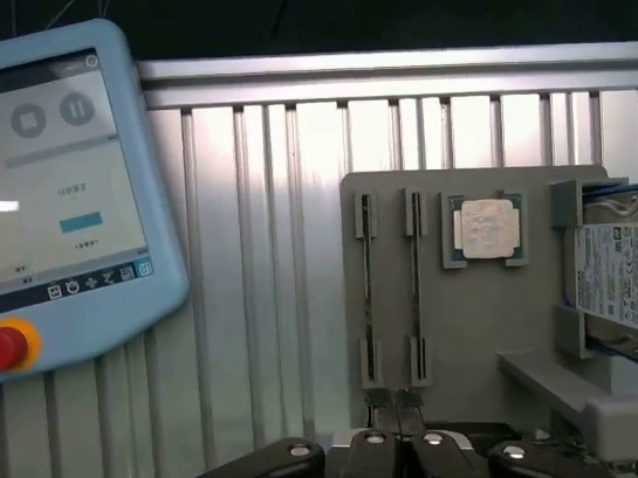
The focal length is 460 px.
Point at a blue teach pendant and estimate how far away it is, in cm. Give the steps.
Position in the image: (62, 187)
Edges: (16, 37), (89, 357)
Apparent span = √((89 - 16)² + (357 - 37)²) = 328 px
Actual span ≈ 22.8 cm
Distance = focal length · actual span / apparent span = 460 · 22.8 / 328 = 32.0 cm
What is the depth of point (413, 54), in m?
0.356
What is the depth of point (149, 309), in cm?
31.9
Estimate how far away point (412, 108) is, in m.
0.359
